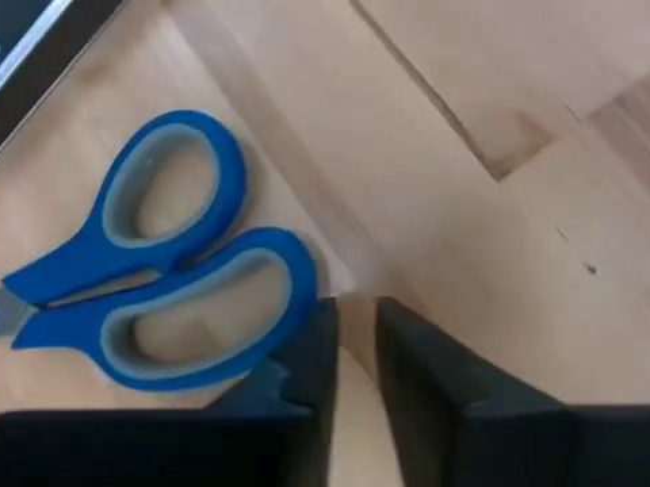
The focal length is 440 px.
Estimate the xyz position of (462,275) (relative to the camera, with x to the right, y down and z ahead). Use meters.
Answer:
(0.036, 0.008, 0.114)

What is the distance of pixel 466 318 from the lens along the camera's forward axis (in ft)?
0.372

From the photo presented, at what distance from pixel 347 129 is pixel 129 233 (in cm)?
7.3

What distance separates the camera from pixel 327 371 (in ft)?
0.239

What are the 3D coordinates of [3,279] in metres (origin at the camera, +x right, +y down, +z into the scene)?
(-0.104, 0.012, 0.142)

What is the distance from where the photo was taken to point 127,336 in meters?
0.136

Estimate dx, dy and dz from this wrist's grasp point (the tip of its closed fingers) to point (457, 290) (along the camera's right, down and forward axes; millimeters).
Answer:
(23, -6, 5)

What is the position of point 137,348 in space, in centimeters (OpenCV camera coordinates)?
(-5.8, 3.3, 13.7)

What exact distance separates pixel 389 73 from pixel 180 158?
67 mm

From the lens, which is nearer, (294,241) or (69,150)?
(294,241)

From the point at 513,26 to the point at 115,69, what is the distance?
0.121 m

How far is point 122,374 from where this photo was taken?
128 millimetres

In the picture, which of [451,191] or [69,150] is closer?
[451,191]

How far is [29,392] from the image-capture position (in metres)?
0.149

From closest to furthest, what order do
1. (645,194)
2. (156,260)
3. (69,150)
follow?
1. (645,194)
2. (156,260)
3. (69,150)

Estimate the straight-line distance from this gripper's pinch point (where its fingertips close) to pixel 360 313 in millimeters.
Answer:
12

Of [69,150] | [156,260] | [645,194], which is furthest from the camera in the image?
[69,150]

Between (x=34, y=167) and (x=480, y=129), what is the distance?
0.145m

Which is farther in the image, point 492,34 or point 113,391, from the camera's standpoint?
point 113,391

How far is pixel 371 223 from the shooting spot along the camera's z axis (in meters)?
0.120

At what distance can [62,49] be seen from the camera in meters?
0.140

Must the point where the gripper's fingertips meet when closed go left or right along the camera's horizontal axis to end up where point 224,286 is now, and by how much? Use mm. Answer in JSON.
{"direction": "left", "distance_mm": 41}

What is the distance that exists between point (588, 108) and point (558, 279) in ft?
0.140

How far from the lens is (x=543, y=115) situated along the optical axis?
11.0 cm

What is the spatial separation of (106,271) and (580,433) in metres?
0.128

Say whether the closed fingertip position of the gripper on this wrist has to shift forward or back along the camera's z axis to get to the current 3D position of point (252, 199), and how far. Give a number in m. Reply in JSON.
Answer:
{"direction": "forward", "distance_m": 0.020}

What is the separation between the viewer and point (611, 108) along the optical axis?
0.106 m
